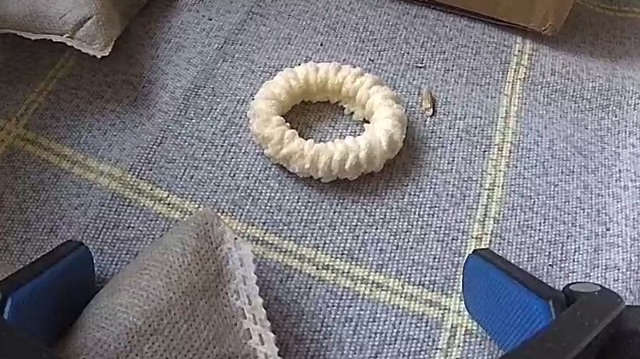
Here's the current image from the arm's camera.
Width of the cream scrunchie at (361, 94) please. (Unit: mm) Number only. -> 47
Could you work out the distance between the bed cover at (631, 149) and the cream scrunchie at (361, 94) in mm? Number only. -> 100
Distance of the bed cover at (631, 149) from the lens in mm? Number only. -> 176
